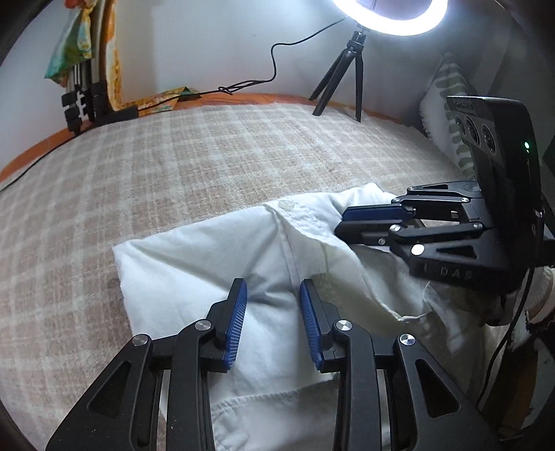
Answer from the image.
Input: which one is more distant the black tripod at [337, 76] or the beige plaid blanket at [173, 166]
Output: Looks like the black tripod.
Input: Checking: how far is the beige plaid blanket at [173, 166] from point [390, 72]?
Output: 26.0 in or so.
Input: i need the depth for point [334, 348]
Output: 2.8 in or so.
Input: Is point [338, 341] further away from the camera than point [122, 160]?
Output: No
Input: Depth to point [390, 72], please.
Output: Around 17.2 in.
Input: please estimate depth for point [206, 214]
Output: About 6.6 in from the camera.
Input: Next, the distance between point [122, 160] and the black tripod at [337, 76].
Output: approx 16.0 in
